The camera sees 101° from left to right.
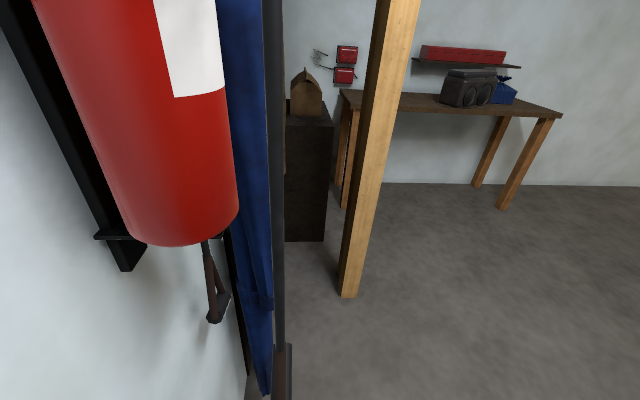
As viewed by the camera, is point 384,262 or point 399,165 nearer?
point 384,262

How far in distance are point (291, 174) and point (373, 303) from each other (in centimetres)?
86.4

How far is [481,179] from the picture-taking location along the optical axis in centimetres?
266.2

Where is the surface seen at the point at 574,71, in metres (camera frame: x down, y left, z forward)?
(-1.079, -2.136, 2.239)

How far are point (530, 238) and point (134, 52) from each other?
260.9 centimetres

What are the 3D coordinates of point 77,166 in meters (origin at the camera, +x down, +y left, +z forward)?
(-0.027, 0.199, 0.219)

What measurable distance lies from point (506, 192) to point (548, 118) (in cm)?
64.0

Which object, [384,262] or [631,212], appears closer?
[384,262]

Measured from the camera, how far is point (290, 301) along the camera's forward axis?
4.769ft

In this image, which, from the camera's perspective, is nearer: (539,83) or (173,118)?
(173,118)

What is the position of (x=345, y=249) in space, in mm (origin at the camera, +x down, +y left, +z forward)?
(254, -131, 1368)

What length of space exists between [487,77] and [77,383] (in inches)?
93.26

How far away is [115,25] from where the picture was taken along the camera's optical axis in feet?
0.479

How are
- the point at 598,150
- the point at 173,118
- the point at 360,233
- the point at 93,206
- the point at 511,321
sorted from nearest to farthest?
the point at 173,118 < the point at 93,206 < the point at 360,233 < the point at 511,321 < the point at 598,150

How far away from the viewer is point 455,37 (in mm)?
2025

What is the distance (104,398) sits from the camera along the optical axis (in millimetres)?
264

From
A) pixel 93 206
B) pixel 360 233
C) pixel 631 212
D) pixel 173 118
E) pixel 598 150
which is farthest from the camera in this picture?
pixel 598 150

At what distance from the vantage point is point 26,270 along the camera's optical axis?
185 millimetres

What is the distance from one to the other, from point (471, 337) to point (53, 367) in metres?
1.601

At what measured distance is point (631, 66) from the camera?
225.6 centimetres

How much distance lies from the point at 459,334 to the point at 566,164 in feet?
8.287

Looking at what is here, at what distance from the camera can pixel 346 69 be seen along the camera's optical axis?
6.669ft

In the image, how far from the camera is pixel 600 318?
4.896 ft
